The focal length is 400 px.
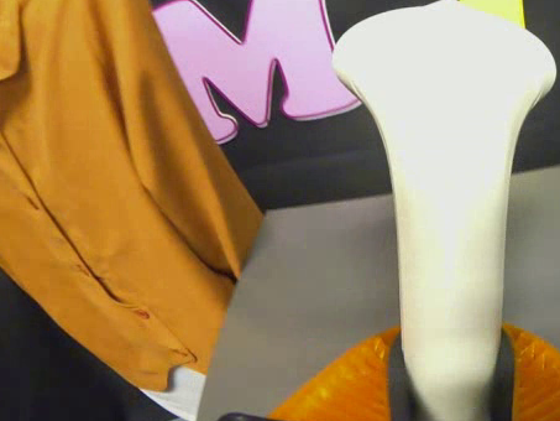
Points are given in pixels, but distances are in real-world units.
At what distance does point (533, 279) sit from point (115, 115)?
341 millimetres

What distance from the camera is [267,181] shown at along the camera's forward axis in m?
0.82

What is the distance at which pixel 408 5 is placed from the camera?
539 millimetres

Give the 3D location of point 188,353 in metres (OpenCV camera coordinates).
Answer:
(-0.125, 0.189, 0.448)

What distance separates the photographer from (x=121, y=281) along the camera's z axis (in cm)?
40.9

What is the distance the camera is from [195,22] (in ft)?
2.06

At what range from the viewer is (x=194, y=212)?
1.171ft

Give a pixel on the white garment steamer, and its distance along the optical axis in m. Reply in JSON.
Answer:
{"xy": [446, 188], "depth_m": 0.106}

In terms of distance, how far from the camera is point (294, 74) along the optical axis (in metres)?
0.66

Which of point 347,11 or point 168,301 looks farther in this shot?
point 347,11

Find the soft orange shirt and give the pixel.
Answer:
(82,152)

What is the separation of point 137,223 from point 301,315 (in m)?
0.16

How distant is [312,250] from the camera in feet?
1.26

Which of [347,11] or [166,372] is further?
[347,11]

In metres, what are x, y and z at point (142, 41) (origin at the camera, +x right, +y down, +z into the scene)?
(-0.117, -0.133, 0.273)

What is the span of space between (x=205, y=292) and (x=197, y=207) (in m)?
0.09

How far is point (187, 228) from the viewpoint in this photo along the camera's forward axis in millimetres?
350

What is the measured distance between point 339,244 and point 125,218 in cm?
19.8

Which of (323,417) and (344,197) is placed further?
(344,197)
